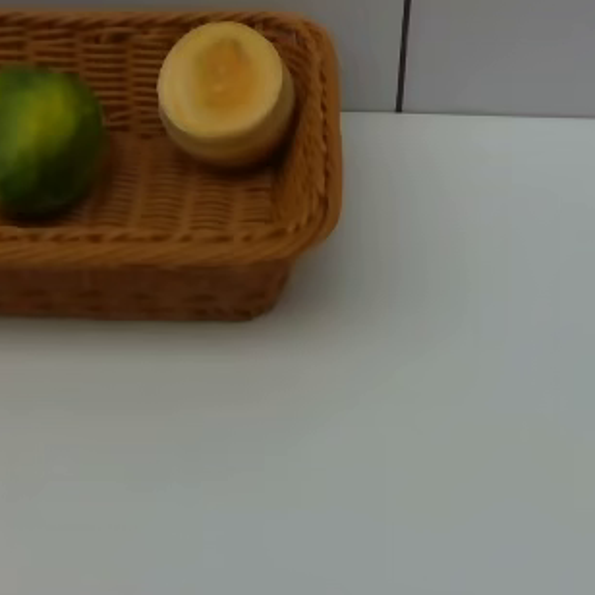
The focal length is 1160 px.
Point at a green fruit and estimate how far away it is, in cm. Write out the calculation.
Location: (31, 138)
Edges: (30, 68), (30, 217)
Size in the image = 217 - 68 = 149 px
True size ≈ 7.0 cm
Depth = focal length * true size / size in the image = 1160 * 7.0 / 149 = 54.5 cm
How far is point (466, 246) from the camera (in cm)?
57.5
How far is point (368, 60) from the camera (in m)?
0.63
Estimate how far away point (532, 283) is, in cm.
55.8
